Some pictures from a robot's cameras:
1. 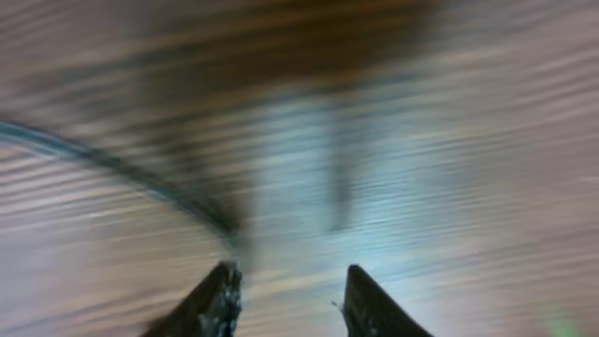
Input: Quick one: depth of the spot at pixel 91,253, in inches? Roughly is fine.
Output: 5 inches
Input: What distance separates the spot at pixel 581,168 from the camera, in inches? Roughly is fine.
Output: 3 inches
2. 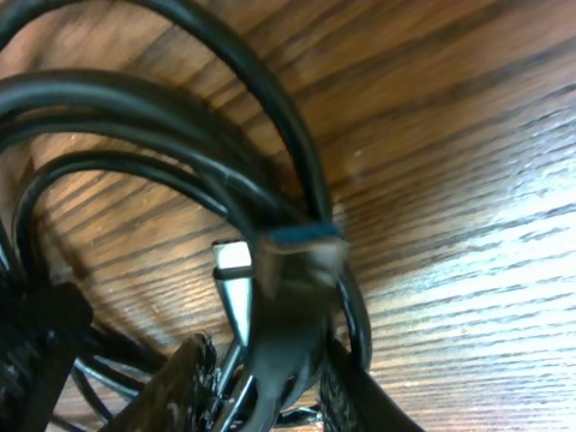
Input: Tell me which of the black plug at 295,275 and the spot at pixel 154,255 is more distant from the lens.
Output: the spot at pixel 154,255
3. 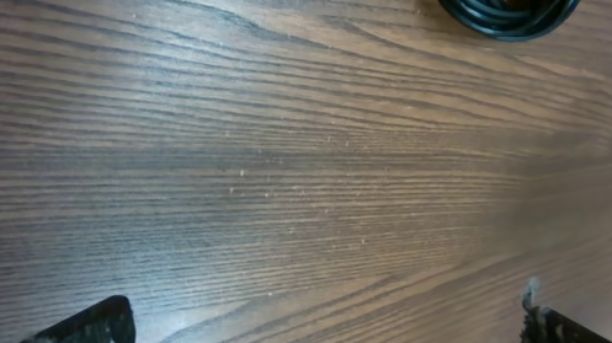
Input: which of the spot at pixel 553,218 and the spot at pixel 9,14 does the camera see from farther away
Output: the spot at pixel 553,218
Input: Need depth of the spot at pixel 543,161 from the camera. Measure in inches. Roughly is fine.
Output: 13 inches
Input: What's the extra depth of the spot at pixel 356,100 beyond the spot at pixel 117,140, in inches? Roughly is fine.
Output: 2 inches
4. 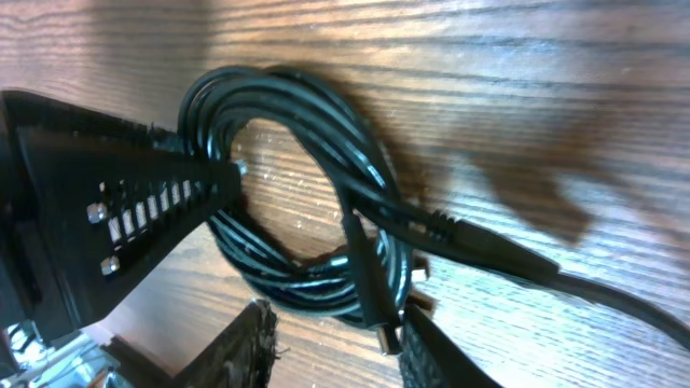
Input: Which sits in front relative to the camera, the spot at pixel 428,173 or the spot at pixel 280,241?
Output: the spot at pixel 428,173
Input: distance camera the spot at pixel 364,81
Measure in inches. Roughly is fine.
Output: 5 inches
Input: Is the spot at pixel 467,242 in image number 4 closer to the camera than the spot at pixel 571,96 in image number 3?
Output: yep
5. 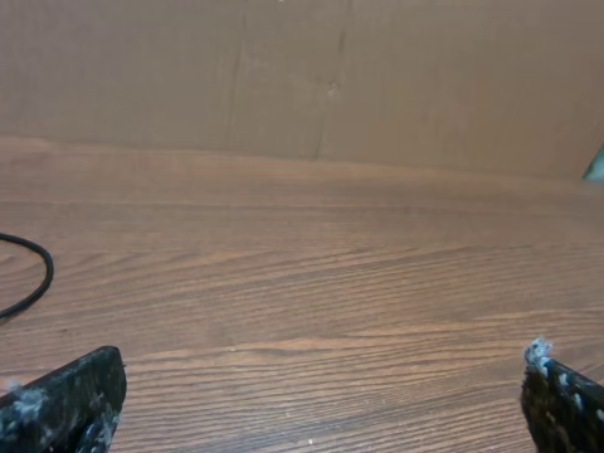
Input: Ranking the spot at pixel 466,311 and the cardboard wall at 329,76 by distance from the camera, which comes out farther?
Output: the cardboard wall at 329,76
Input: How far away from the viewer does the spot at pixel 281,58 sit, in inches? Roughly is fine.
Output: 22 inches
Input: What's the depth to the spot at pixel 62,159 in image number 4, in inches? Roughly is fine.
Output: 4 inches
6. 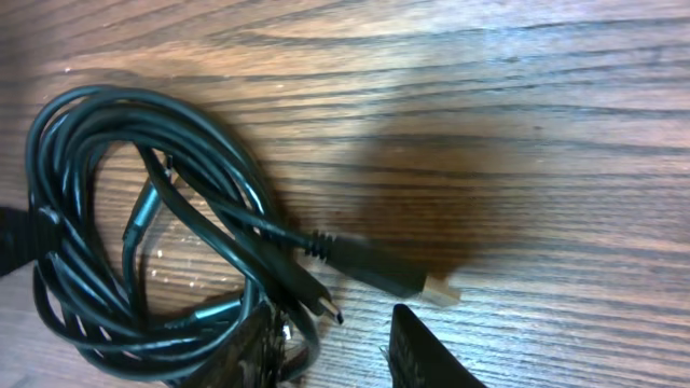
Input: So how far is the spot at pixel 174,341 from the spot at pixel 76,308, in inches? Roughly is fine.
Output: 2 inches
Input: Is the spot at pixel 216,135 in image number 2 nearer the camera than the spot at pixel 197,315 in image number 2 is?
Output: yep
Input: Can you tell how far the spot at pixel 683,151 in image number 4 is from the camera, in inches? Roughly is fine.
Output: 3 inches
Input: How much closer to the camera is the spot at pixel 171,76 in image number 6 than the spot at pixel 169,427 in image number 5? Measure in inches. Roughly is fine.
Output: 5 inches
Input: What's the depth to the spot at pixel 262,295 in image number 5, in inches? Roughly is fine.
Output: 14 inches
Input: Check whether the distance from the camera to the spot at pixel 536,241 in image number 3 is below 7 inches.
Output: nope
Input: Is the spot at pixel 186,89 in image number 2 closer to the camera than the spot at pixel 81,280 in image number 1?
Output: yep
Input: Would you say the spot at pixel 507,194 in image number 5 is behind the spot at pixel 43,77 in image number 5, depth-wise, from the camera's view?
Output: yep
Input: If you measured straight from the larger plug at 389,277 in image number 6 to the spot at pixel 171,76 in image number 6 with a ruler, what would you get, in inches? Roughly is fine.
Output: 4 inches
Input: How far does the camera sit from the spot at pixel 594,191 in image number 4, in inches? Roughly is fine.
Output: 4 inches
